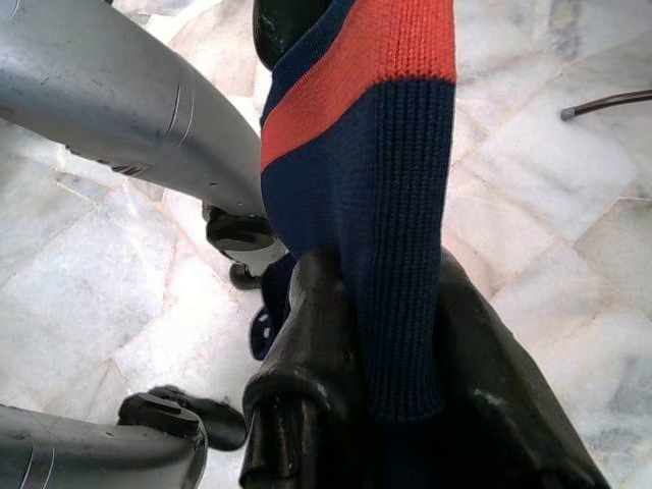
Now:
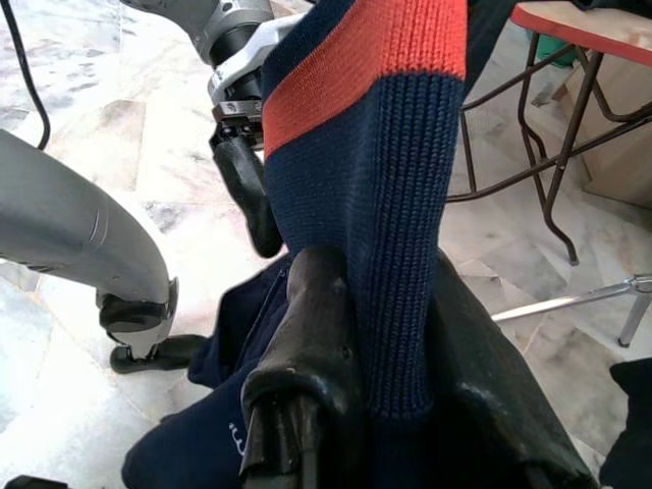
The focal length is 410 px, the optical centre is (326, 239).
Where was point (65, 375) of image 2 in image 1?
[190, 285]
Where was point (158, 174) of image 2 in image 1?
hidden
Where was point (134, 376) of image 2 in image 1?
[253, 293]
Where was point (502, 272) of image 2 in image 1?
out of view
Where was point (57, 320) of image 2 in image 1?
[181, 231]
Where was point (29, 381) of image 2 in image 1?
[159, 288]
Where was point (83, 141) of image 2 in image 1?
[201, 42]
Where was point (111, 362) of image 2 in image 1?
[231, 277]
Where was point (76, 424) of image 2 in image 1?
[201, 333]
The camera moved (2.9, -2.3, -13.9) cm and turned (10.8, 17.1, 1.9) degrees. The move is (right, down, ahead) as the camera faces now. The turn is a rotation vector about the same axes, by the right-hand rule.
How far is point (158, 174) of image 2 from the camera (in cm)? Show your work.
Match in image 1: hidden, so can't triangulate
Depth by eye ≈ 108.3 cm
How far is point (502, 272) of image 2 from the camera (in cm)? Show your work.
Match in image 1: out of view, so can't triangulate
Depth by eye ≈ 117.6 cm
